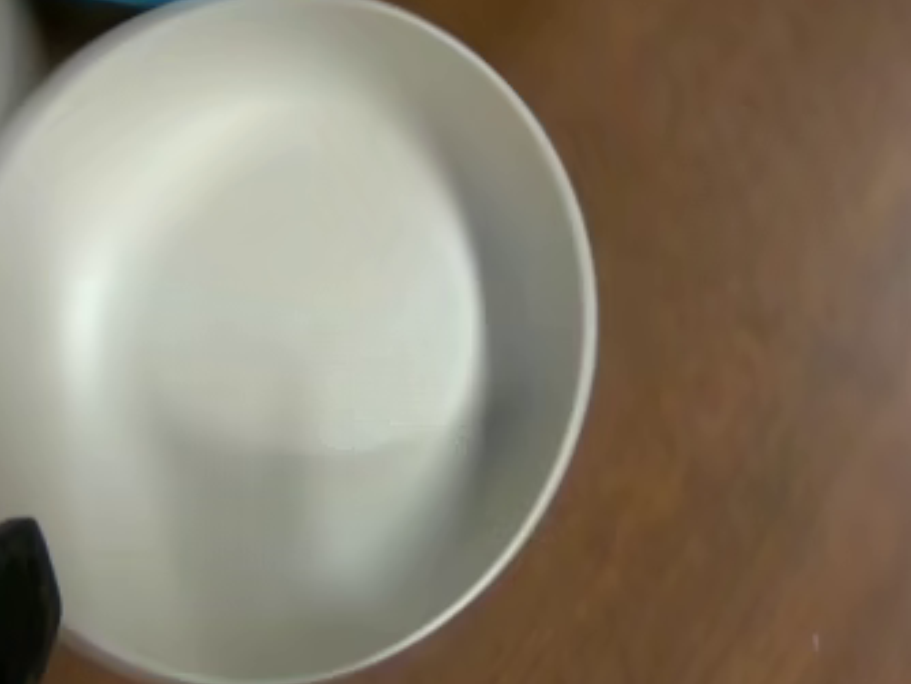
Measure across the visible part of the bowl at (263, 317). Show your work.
True span ≈ 20.6 cm
Opposite edges: (32, 104), (497, 569)
Span in the image = √((497 − 32)² + (569 − 104)²) = 658 px
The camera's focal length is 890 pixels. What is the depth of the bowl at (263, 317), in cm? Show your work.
Distance from the camera = focal length × true span / span in the image = 890 × 20.6 / 658 = 27.9 cm
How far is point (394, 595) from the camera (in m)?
0.273
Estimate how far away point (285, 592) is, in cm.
28.2
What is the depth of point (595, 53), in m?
0.291
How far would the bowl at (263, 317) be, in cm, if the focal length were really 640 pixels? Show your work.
Distance from the camera = focal length × true span / span in the image = 640 × 20.6 / 658 = 20.0 cm
